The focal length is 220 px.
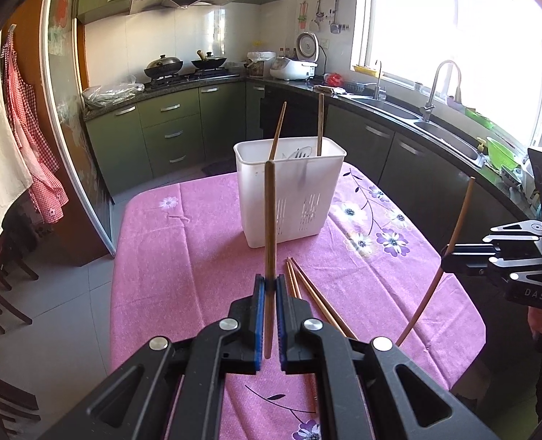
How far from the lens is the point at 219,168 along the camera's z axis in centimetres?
188.2

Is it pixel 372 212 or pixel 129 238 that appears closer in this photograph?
pixel 129 238

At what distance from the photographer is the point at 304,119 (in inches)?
47.79

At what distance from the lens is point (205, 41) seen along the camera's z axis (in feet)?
5.010

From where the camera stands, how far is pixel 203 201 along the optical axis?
0.442m

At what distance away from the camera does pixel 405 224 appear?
42.1cm

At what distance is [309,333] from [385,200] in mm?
487

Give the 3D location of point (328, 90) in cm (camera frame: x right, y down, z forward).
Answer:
(32.4, -72.5, 106.6)

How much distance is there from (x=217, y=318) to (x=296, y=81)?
1550 millimetres

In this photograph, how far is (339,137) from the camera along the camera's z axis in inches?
42.59

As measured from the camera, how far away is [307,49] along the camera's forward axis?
4.326ft

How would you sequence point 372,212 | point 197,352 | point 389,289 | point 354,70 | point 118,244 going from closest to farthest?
point 197,352 < point 389,289 < point 118,244 < point 372,212 < point 354,70

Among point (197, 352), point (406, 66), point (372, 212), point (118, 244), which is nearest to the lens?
point (197, 352)

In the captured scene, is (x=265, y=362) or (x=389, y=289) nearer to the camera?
(x=265, y=362)

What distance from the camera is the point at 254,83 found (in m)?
1.465

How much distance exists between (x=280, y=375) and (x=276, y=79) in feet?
5.486

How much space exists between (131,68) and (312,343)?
2.199 m

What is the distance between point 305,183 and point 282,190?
3.3 centimetres

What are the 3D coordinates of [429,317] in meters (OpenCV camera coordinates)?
(0.254, 0.153, 0.264)

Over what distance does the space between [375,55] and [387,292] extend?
176.8 centimetres

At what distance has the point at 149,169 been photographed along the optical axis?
1.565m

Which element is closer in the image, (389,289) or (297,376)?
(297,376)

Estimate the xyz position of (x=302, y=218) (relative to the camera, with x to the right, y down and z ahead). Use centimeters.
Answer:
(4.8, -0.3, 34.1)
